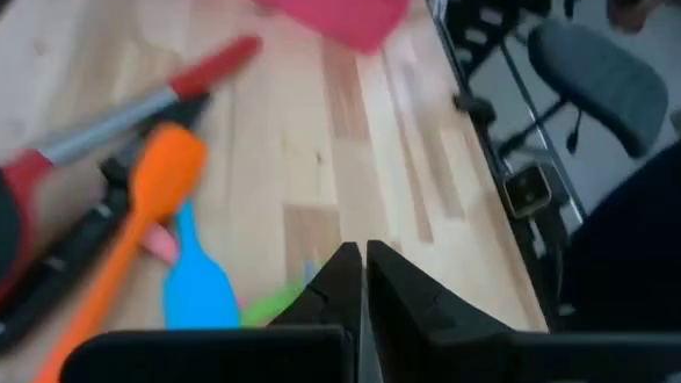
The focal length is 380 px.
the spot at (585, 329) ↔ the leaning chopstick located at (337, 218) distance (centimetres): Not in frame.
camera range to the spot at (116, 0) (centimetres): 34
orange spatula (x, y): (151, 190)
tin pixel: Not in the image.
